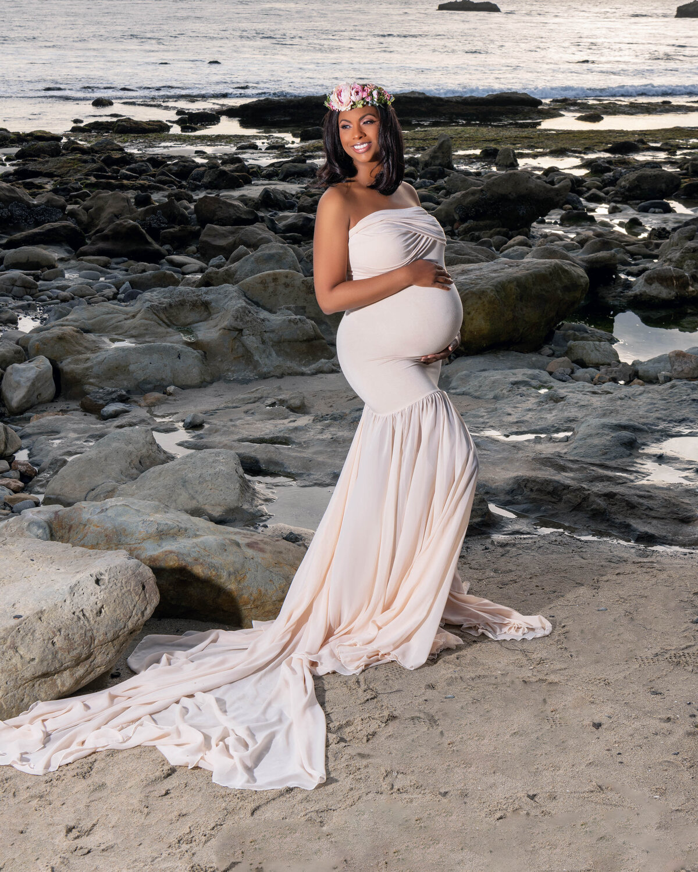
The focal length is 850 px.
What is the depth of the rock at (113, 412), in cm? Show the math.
Endpoints: (100, 414), (131, 406)
Real size ≈ 27.6 cm
Size in pixels = √((131 − 100)² + (414 − 406)²) = 32 px
Depth = focal length × real size / size in pixels = 850 × 27.6 / 32 = 733.1 cm
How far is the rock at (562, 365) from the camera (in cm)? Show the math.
Endpoints: (545, 369), (575, 366)
Real size ≈ 30.3 cm
Size in pixels = √((575 − 545)² + (369 − 366)²) = 30 px
Depth = focal length × real size / size in pixels = 850 × 30.3 / 30 = 858.5 cm
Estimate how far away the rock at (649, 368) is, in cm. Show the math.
Endpoints: (636, 373), (670, 365)
Real size ≈ 34.1 cm
Size in pixels = √((670 − 636)² + (373 − 365)²) = 35 px
Depth = focal length × real size / size in pixels = 850 × 34.1 / 35 = 828.1 cm
